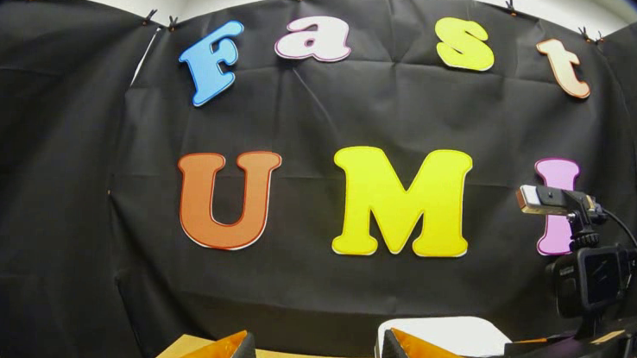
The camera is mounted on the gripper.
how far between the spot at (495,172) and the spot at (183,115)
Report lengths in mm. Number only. 858
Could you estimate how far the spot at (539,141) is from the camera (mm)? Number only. 572
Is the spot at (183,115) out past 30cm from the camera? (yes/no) Yes
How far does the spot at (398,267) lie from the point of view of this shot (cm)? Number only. 58.7
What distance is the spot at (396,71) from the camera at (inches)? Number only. 26.9
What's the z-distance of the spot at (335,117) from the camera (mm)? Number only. 684
